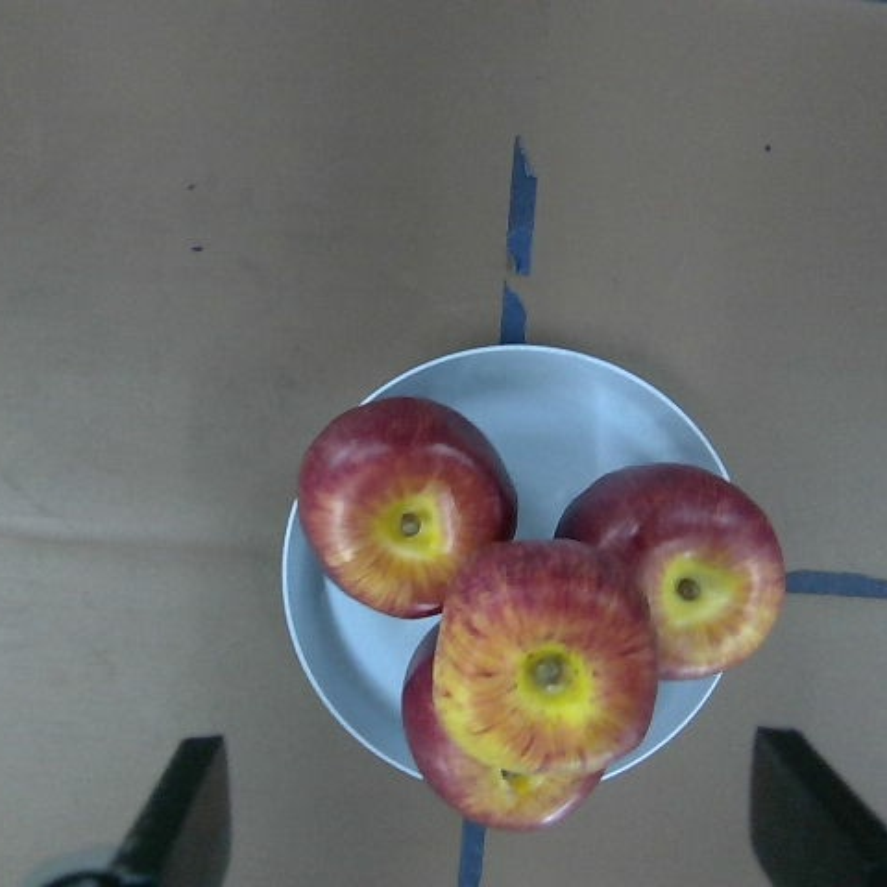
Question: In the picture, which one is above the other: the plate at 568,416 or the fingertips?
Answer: the plate at 568,416

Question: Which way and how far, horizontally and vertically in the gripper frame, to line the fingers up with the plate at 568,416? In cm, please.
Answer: 4.6 centimeters right and 5.2 centimeters up

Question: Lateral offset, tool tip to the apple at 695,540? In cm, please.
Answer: 7.8 centimeters right

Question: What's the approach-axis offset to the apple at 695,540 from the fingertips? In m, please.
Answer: 0.125 meters

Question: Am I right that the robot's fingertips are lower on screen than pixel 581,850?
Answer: no

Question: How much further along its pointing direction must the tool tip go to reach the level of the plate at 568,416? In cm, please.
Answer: 18.7 centimeters

